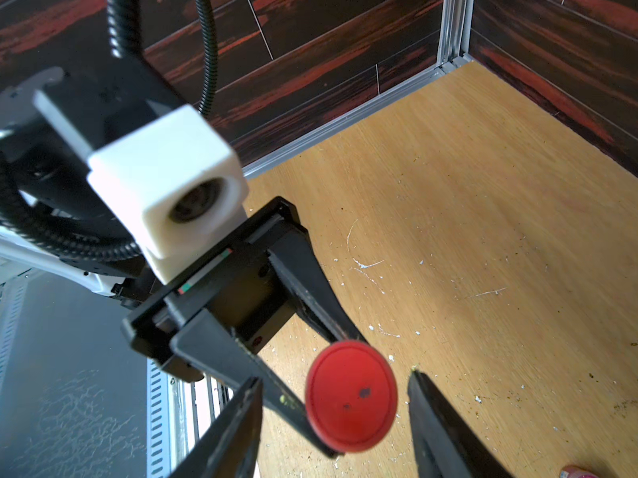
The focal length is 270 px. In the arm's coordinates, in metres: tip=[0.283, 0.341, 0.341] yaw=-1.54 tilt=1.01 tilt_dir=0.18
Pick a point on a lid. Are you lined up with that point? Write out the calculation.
Lid: at (350, 399)
Spot straight below the gripper: (330, 389)
Gap right in the picture ~ 0.007 m
Gap up in the picture ~ -0.003 m
Picture right, in the arm's axes = (cos(yaw), sin(yaw)) = (cos(-1.54), sin(-1.54)) = (0.031, -1.000)
Picture up, in the arm's axes = (-sin(yaw), cos(yaw)) = (1.000, 0.031)
Move = gap right * picture right + gap up * picture up = 0.007 * (0.031, -1.000) + (-0.003) * (1.000, 0.031) = (-0.003, -0.007) m
New position = tip + move = (0.283, 0.341) + (-0.003, -0.007) = (0.280, 0.334) m
Distance to move = sqrt((-0.003)**2 + (-0.007)**2) = 0.008 m
Lined up (within 0.02 m)? 0.008 < 0.02, so yes
